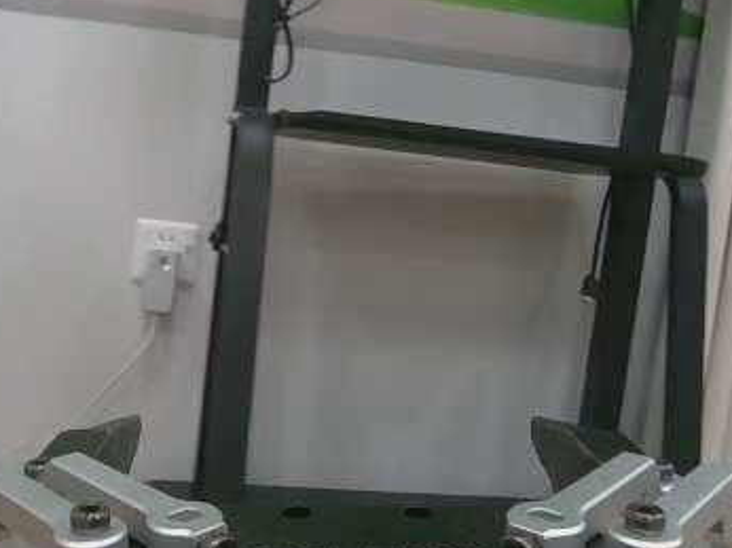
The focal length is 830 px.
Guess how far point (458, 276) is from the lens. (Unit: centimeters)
Estimated at 122.3 cm.

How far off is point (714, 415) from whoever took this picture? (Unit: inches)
The depth is 45.7 in.

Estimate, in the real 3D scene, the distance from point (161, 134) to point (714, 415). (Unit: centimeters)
roughly 83.8 cm

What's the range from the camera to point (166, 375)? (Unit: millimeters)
That's 1158 mm.

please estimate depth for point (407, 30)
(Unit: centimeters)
Approximately 115.5 cm.

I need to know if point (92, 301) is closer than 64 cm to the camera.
no

